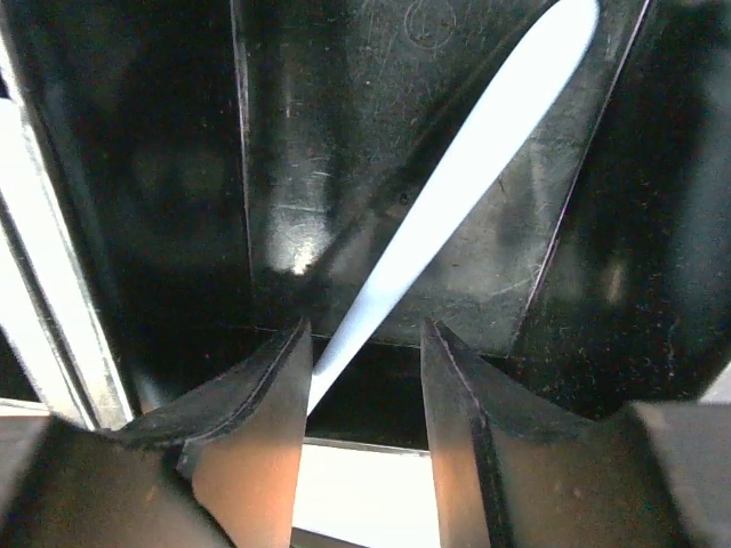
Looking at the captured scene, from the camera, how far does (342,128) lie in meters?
0.136

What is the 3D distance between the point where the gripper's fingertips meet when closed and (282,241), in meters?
0.037

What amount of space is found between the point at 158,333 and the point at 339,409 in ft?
0.257

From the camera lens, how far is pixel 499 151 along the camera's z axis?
11.4 cm

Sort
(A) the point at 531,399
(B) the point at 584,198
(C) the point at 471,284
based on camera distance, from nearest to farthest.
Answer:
(A) the point at 531,399, (B) the point at 584,198, (C) the point at 471,284

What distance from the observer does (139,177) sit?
0.293ft

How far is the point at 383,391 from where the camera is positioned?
17.2 centimetres

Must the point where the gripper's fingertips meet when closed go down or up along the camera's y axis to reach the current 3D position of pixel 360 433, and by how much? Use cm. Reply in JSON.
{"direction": "down", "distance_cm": 3.5}

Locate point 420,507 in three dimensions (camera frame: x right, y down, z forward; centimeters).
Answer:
(3.1, 12.9, 27.1)

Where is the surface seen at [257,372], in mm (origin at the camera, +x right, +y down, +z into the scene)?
(-22, 20, 99)

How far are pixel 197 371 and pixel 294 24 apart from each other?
0.093 meters

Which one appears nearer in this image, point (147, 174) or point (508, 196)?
point (147, 174)

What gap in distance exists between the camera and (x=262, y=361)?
0.345 feet

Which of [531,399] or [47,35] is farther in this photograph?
[531,399]

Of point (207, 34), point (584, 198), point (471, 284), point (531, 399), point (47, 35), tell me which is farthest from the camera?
point (471, 284)

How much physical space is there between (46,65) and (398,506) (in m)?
0.268

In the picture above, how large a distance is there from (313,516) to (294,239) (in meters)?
0.200

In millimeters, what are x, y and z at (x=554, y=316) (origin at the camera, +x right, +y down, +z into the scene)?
(58, 13, 150)

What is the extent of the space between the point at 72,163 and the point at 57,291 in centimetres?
2.2

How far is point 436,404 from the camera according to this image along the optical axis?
0.109 m

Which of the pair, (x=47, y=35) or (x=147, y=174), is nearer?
(x=47, y=35)

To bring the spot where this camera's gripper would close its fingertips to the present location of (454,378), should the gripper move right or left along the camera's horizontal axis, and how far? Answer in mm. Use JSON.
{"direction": "right", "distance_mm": 23}

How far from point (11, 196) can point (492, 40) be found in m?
0.105

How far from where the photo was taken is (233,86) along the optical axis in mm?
129

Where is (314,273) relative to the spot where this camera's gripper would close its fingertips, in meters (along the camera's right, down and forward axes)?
(-0.012, -0.017, 0.019)

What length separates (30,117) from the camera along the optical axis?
6.0 centimetres

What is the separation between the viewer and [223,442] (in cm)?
6.1
